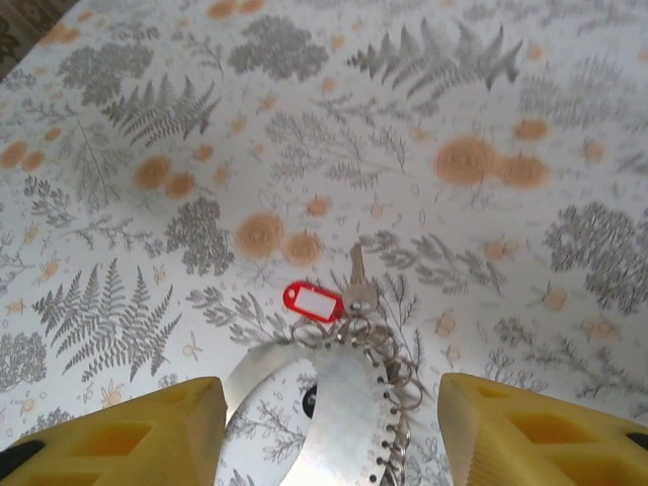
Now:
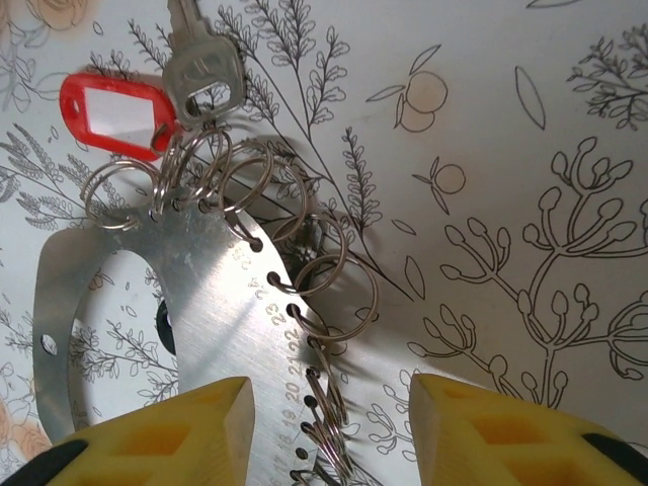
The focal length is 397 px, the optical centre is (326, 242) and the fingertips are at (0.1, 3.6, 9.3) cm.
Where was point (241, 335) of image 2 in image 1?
[356, 406]
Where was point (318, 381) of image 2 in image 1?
[392, 432]
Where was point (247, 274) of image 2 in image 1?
[368, 376]
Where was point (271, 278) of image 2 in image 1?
[379, 379]
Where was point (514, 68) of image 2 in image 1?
[476, 322]
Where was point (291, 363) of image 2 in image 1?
[379, 422]
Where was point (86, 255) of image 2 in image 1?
[277, 360]
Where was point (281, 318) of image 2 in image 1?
[380, 398]
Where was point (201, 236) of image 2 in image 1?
[350, 357]
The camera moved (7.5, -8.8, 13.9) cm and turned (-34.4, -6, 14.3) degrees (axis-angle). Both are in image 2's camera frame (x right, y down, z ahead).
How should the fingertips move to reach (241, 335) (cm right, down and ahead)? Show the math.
Same point in image 1: (356, 406)
Lens distortion: small
Without the rotation = (356, 406) rotated by (34.4, 6, -14.3) degrees = (405, 143)
Shift in y = 143 - 335 = -192 px
Pixels from centre = 143 - 242 = -99 px
Depth = (focal length × move down - pixels from centre × move ahead) / shift = (397 × (-8.8) - (-99) × 13.9) / (-192) = (-3493.6 - (-1376.1)) / (-192) = -2117.5 / (-192) = 11.0 cm
Right of the camera = (x - centre x) × depth / focal length = (241 - 326) × 11.0 / 397 = -2.4 cm
Down from the camera = (y - centre y) × depth / focal length = (335 - 242) × 11.0 / 397 = 2.6 cm
From the fingertips = (right, down, depth) - fingertips = (-2.4, 2.6, 11.0) - (0.1, 3.6, 9.3) = (-2.5, -1.0, 1.7) cm
Between the fingers? no
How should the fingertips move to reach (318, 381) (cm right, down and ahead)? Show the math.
Same point in image 1: (392, 432)
Lens distortion: small
Without the rotation = (392, 432) rotated by (34.4, 6, -14.3) degrees = (443, 158)
Shift in y = 158 - 381 = -223 px
Pixels from centre = 158 - 242 = -84 px
Depth = (focal length × move down - pixels from centre × move ahead) / shift = (397 × (-8.8) - (-84) × 13.9) / (-223) = (-3493.6 - (-1167.6)) / (-223) = -2326 / (-223) = 10.4 cm
Right of the camera = (x - centre x) × depth / focal length = (318 - 326) × 10.4 / 397 = -0.2 cm
Down from the camera = (y - centre y) × depth / focal length = (381 - 242) × 10.4 / 397 = 3.6 cm
From the fingertips = (right, down, depth) - fingertips = (-0.2, 3.6, 10.4) - (0.1, 3.6, 9.3) = (-0.3, 0.0, 1.1) cm
Between the fingers? maybe
